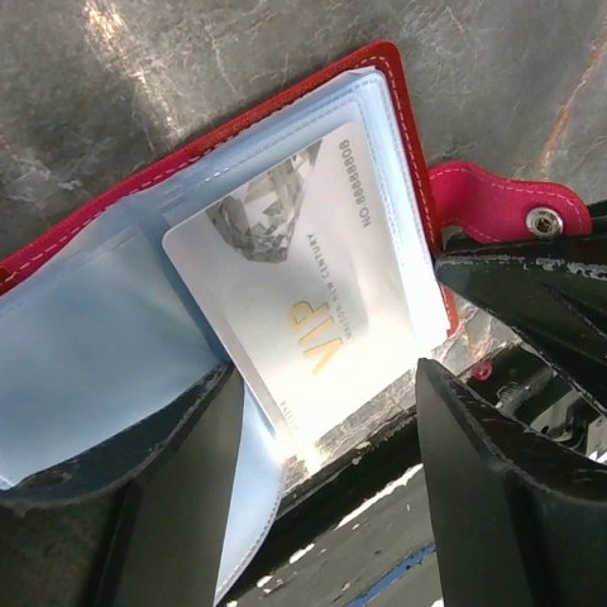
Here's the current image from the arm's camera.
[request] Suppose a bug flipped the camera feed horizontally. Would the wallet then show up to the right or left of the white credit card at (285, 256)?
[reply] Right
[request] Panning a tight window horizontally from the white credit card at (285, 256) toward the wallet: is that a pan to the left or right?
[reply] Left
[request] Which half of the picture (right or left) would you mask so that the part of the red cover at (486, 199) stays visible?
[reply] Left
